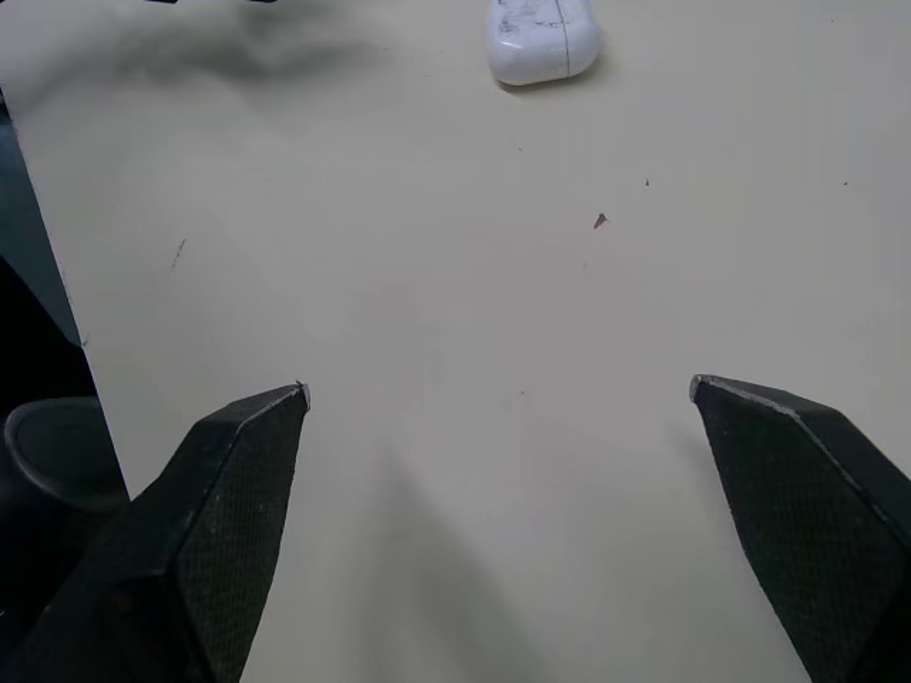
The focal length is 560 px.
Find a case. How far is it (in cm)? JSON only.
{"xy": [543, 39], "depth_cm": 21.9}
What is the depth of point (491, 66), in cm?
23.0
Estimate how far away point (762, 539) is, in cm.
8.1
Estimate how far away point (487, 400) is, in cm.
15.1
